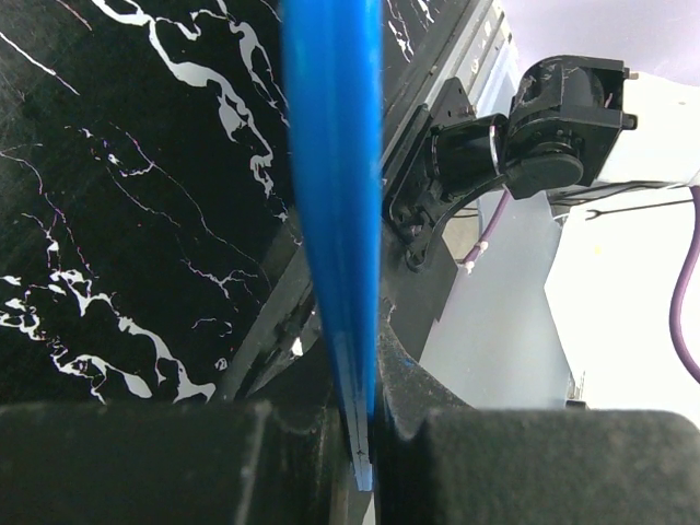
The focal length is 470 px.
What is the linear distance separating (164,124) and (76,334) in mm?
101

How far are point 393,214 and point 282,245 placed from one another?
11.3 cm

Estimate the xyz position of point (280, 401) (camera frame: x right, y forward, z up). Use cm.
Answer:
(-1.1, 7.9, -2.3)

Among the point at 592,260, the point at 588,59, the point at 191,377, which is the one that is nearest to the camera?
the point at 191,377

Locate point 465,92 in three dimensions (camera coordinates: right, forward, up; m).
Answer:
(0.118, 0.477, 0.173)

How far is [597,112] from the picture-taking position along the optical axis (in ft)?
1.004

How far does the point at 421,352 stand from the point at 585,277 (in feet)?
1.776

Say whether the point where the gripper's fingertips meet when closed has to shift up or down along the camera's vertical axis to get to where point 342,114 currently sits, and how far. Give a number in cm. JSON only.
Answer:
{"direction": "up", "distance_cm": 3.3}

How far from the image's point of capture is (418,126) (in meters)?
0.405

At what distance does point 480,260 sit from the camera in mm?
485

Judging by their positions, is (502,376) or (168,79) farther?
(502,376)

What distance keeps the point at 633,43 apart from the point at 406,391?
638mm

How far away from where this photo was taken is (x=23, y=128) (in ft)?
0.580

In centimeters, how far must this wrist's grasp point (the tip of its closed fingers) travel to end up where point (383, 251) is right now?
20.5

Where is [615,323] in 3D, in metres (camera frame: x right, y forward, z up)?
(0.484, 0.839, -0.111)

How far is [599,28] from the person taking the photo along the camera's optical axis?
554 mm

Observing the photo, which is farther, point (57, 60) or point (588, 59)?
point (588, 59)

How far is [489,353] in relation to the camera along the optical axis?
1.594 ft

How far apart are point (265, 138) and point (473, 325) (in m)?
0.285

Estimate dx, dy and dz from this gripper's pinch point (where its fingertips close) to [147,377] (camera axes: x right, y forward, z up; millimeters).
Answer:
(-90, 57, -31)

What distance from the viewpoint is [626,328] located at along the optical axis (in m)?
0.836

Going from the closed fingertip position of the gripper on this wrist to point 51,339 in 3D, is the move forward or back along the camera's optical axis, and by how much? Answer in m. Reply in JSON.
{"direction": "forward", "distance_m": 0.030}

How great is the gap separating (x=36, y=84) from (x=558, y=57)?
1.047 feet

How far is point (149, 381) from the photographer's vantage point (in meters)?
0.206

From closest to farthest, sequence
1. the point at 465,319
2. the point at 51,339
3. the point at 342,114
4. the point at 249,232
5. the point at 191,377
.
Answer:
the point at 342,114, the point at 51,339, the point at 191,377, the point at 249,232, the point at 465,319

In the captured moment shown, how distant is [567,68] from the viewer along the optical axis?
0.326 metres

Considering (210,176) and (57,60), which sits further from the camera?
(210,176)
